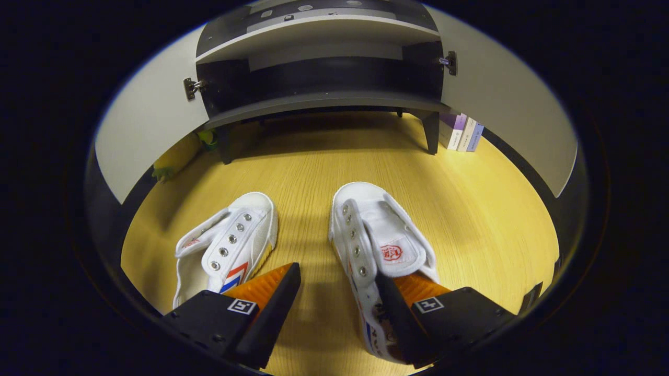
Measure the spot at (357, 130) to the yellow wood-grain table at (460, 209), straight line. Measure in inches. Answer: Looks like 12.3 in.
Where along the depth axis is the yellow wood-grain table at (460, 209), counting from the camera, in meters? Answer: Maybe 0.205 m.
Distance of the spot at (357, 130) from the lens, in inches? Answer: It's about 15.5 in away.
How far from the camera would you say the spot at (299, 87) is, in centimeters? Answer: The depth is 36.3 cm.
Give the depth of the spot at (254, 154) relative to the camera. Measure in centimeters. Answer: About 34.1 cm from the camera.
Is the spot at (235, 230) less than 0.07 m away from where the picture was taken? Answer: No.
